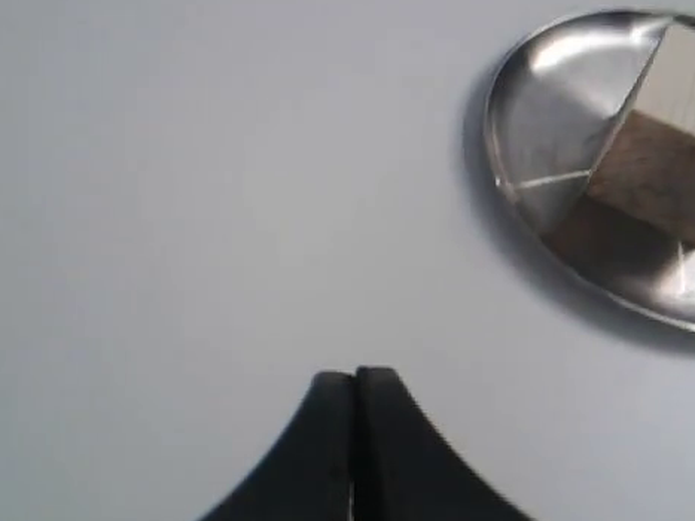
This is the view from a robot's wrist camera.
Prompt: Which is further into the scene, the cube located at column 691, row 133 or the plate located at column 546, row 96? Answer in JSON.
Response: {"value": "plate"}

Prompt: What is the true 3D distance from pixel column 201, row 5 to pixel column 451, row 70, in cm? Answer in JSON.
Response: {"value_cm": 18.1}

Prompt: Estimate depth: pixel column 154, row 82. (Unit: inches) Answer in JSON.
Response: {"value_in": 18.8}

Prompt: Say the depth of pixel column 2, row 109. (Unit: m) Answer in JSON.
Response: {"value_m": 0.457}

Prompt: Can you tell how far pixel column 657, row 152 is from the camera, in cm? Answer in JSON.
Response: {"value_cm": 41.8}

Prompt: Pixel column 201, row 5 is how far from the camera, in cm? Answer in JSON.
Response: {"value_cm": 51.6}

